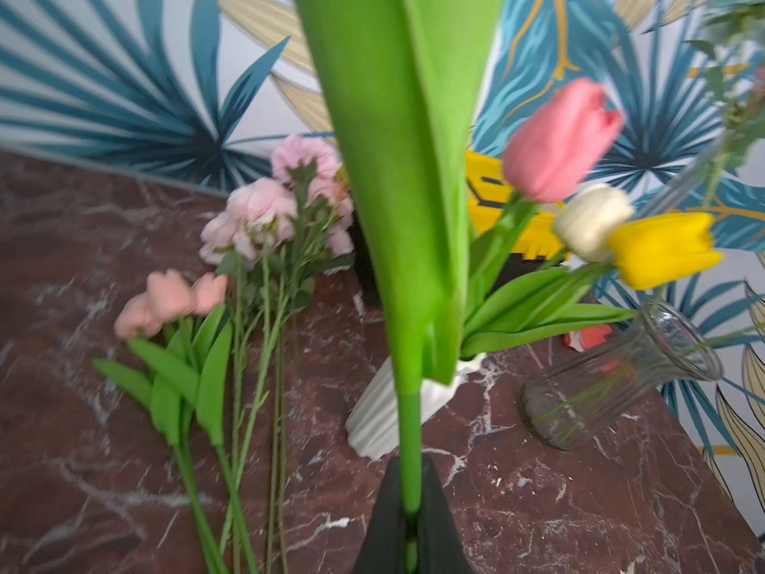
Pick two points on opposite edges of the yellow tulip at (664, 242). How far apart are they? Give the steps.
True size ~ 3.1 cm
Edge pixels: (656, 216), (675, 279)
Size in pixels = sqrt((675 - 656)**2 + (279 - 216)**2) = 66 px
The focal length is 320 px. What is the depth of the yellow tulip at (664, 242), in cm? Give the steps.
Distance = focal length * true size / size in pixels = 320 * 3.1 / 66 = 15.0 cm
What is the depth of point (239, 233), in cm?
37.0
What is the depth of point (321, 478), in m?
0.310
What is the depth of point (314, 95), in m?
0.443
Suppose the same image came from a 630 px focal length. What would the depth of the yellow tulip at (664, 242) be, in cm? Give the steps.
Distance = focal length * true size / size in pixels = 630 * 3.1 / 66 = 29.6 cm
